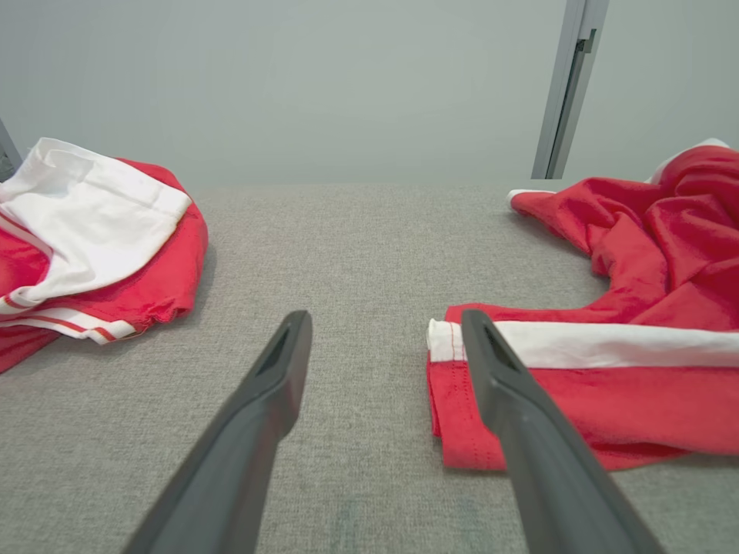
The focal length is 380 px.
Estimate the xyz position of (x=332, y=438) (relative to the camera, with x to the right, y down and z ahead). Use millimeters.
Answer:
(-17, 75, 173)

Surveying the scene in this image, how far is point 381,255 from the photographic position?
291mm

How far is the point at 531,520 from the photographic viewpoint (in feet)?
0.199

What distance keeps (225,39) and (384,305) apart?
0.589m

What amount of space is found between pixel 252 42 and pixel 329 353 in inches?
23.56

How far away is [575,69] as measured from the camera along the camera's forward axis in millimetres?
624

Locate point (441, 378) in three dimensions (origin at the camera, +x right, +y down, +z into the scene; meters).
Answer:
(0.034, 0.048, 0.174)

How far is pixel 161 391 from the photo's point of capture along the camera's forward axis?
20.2 cm

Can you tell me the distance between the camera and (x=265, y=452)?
7.2 cm

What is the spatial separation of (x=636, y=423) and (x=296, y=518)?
148 mm

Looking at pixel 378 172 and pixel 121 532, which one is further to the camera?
pixel 378 172

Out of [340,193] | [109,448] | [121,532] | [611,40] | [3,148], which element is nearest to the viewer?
[121,532]

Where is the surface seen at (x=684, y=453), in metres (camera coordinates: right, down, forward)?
(0.142, 0.080, 0.152)

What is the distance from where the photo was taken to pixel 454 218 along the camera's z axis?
33.9cm

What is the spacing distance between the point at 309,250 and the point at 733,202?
0.288 m

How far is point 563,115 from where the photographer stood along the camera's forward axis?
26.20 inches

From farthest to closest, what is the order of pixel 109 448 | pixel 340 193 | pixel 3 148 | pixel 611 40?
pixel 3 148 → pixel 611 40 → pixel 340 193 → pixel 109 448

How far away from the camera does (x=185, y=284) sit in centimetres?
23.9

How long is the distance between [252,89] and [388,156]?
0.254 m

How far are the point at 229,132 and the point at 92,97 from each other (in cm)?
23.0

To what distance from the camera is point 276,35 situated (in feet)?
1.997

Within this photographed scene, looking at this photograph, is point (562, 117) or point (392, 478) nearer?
point (392, 478)
